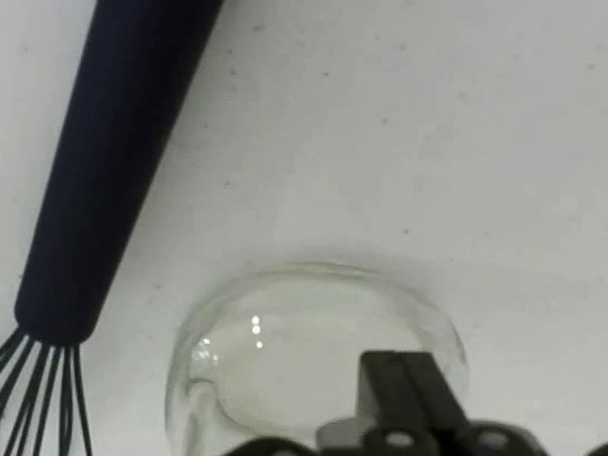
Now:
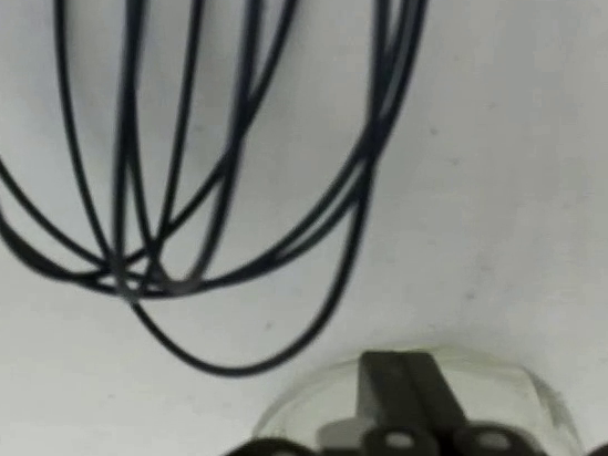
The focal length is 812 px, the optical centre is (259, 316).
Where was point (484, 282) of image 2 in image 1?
out of view
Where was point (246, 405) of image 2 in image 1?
out of view
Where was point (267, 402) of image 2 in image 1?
out of view
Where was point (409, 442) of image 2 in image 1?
on the gripper
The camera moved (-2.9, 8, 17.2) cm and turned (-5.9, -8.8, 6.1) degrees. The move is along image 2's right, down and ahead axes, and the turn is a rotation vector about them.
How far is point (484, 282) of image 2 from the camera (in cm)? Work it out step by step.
In image 1: out of view, so can't triangulate
Depth by eye ≈ 17.5 cm
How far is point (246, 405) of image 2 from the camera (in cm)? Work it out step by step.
In image 1: out of view, so can't triangulate
Depth by eye ≈ 21.0 cm
